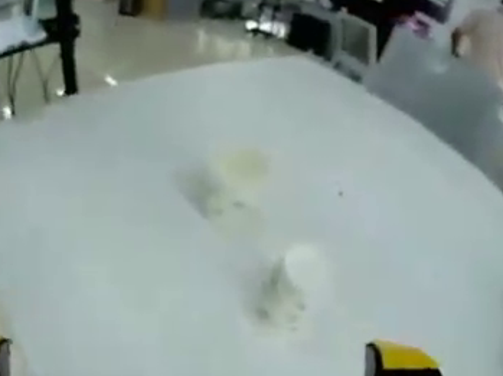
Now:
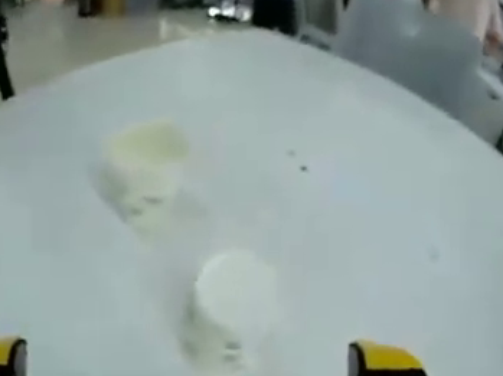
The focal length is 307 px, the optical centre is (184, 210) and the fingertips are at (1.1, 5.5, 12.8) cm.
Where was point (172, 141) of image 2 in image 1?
[257, 162]
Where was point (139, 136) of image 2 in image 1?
[234, 154]
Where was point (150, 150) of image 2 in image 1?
[242, 167]
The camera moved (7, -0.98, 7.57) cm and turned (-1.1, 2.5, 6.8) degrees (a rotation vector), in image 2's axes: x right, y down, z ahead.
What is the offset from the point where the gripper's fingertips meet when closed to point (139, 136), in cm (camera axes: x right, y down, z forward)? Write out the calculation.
Match in image 1: (234, 154)
Lens distortion: small
With the camera's turn undone = (234, 154) rotated by (1.1, -2.5, -6.8) degrees = (213, 144)
Parallax in x = 213 - 139 = 74 px
Pixels from centre = 213 - 184 = 29 px
Depth = (focal length * move right - pixels from centre * move ahead) / parallax = (307 * 7 - 29 * 7.57) / 74 = (2149 - 219.53) / 74 = 1929.47 / 74 = 26.1 cm
Right of the camera ~ -3.9 cm
Down from the camera ~ -6.6 cm
From the fingertips = (right, down, depth) - fingertips = (-3.9, -6.6, 26.1) - (1.1, 5.5, 12.8) = (-5.0, -12.1, 13.3) cm
If I closed now, would that point be between the fingertips? no
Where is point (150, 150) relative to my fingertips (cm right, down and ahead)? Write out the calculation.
Match in image 1: (242, 167)
Lens distortion: small
With the camera's turn undone = (242, 167) rotated by (1.1, -2.5, -6.8) degrees = (223, 156)
Parallax in x = 223 - 150 = 73 px
Pixels from centre = 223 - 184 = 39 px
Depth = (focal length * move right - pixels from centre * move ahead) / parallax = (307 * 7 - 39 * 7.57) / 73 = (2149 - 295.23) / 73 = 1853.77 / 73 = 25.4 cm
Right of the camera = (x - centre x) * depth / focal length = (150 - 184) * 25.4 / 307 = -2.8 cm
Down from the camera = (y - centre y) * depth / focal length = (150 - 210) * 25.4 / 307 = -5.0 cm
From the fingertips = (right, down, depth) - fingertips = (-2.8, -5.0, 25.4) - (1.1, 5.5, 12.8) = (-3.9, -10.5, 12.6) cm
If I closed now, would that point be between the fingertips? no
